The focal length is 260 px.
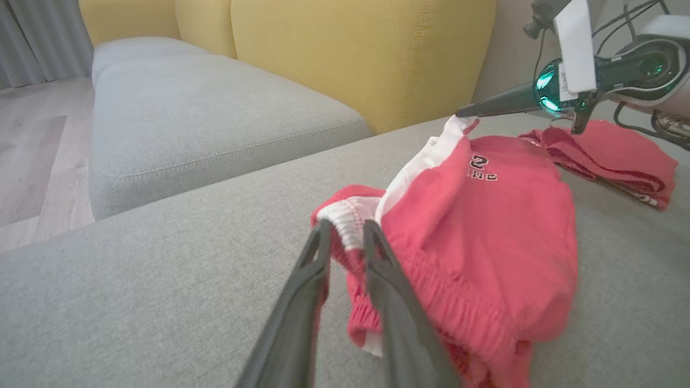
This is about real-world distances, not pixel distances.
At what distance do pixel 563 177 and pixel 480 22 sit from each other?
0.48 meters

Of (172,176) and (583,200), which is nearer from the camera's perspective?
(583,200)

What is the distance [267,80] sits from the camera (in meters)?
0.78

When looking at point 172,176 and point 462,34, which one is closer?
point 172,176

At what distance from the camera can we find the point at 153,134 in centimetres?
45.2

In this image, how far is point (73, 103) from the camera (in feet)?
5.75

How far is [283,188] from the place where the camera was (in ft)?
0.94

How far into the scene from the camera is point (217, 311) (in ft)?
0.54

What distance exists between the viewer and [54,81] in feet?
7.42

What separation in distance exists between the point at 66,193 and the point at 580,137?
1.44 meters

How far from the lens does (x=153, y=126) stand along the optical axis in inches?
18.55

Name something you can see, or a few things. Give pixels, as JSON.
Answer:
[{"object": "garment", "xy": [485, 227]}]

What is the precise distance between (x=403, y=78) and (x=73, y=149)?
1.54 meters

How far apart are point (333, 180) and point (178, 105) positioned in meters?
0.45

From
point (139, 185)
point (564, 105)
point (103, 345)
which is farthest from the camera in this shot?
point (139, 185)

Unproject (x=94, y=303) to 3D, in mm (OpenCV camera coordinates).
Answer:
(-168, 66, 169)

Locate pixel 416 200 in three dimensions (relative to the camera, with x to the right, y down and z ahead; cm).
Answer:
(3.7, -0.3, 13.7)

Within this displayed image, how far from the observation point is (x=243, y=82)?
724 millimetres
